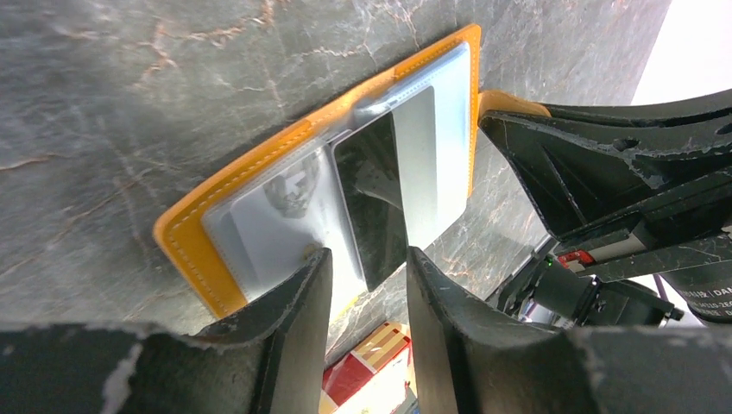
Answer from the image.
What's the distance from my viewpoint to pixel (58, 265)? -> It's 9.0 centimeters away.
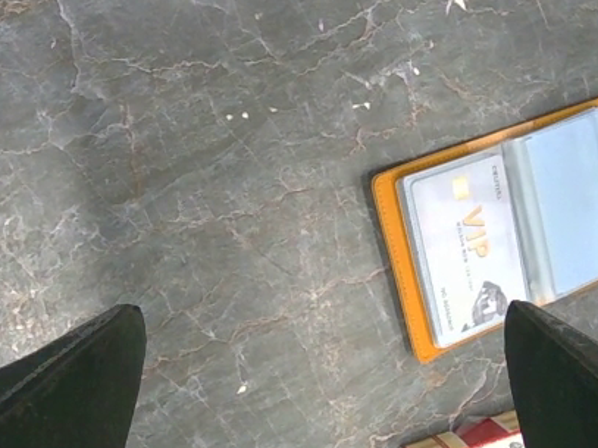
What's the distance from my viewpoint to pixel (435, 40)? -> It's 31.8 centimeters away.
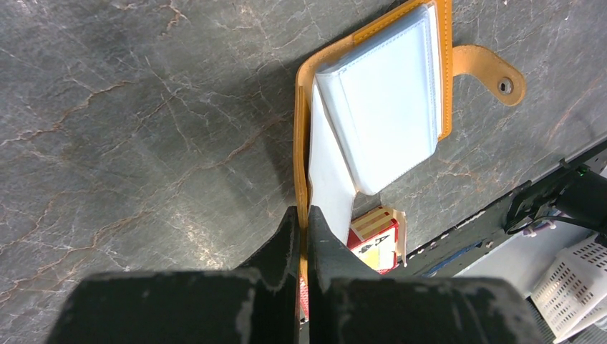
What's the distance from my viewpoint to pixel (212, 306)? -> It's 3.1 centimeters away.
